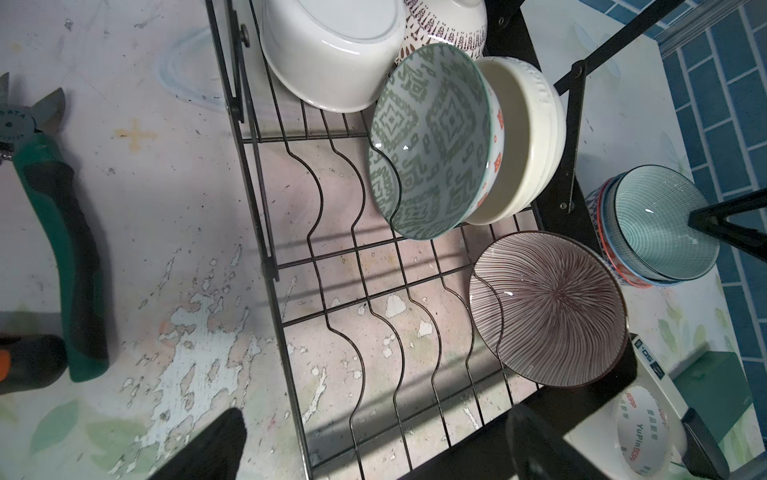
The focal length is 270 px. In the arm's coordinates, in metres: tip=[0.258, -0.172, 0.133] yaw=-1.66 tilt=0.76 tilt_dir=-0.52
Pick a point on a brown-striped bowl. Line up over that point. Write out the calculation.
Brown-striped bowl: at (551, 307)
Going straight down, the gripper lands at: (310, 367)
Offset right in the picture ≈ 0.199 m
Offset up in the picture ≈ 0.043 m
Picture right, in the arm's axes = (cos(yaw), sin(yaw)) = (cos(-1.66), sin(-1.66)) = (-0.089, -0.996)
Picture up, in the arm's axes = (-sin(yaw), cos(yaw)) = (0.996, -0.089)
Move = offset right × picture right + offset up × picture up = 0.199 × (-0.089, -0.996) + 0.043 × (0.996, -0.089) = (0.025, -0.202) m
Target = tip + move = (0.258, -0.172) + (0.025, -0.202) = (0.283, -0.374) m
Distance to move = √(0.025² + (-0.202)²) = 0.204 m
Lined up to begin with (within 0.02 m)? 0.204 ≥ 0.02, so no
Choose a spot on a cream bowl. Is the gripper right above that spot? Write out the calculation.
Cream bowl: at (535, 137)
Going straight down, the gripper lands at: (310, 367)
Offset right in the picture ≈ 0.113 m
Offset up in the picture ≈ 0.136 m
Picture right, in the arm's axes = (cos(yaw), sin(yaw)) = (cos(-1.66), sin(-1.66)) = (-0.089, -0.996)
Picture up, in the arm's axes = (-sin(yaw), cos(yaw)) = (0.996, -0.089)
Move = offset right × picture right + offset up × picture up = 0.113 × (-0.089, -0.996) + 0.136 × (0.996, -0.089) = (0.125, -0.125) m
Target = tip + move = (0.258, -0.172) + (0.125, -0.125) = (0.383, -0.297) m
Distance to move = √(0.125² + (-0.125)²) = 0.177 m
Lined up (within 0.02 m)? 0.177 ≥ 0.02, so no
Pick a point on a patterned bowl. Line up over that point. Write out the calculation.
Patterned bowl: at (432, 141)
Going straight down, the gripper lands at: (310, 367)
Offset right in the picture ≈ 0.088 m
Offset up in the picture ≈ 0.174 m
Picture right, in the arm's axes = (cos(yaw), sin(yaw)) = (cos(-1.66), sin(-1.66)) = (-0.089, -0.996)
Picture up, in the arm's axes = (-sin(yaw), cos(yaw)) = (0.996, -0.089)
Move = offset right × picture right + offset up × picture up = 0.088 × (-0.089, -0.996) + 0.174 × (0.996, -0.089) = (0.165, -0.103) m
Target = tip + move = (0.258, -0.172) + (0.165, -0.103) = (0.423, -0.275) m
Distance to move = √(0.165² + (-0.103)²) = 0.195 m
Lined up to begin with (within 0.02 m)? 0.195 ≥ 0.02, so no
